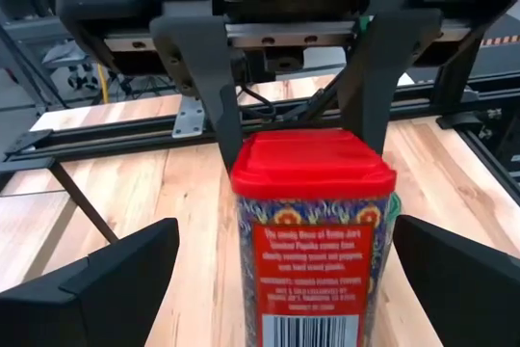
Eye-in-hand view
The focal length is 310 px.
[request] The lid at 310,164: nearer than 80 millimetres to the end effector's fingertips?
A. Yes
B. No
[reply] A
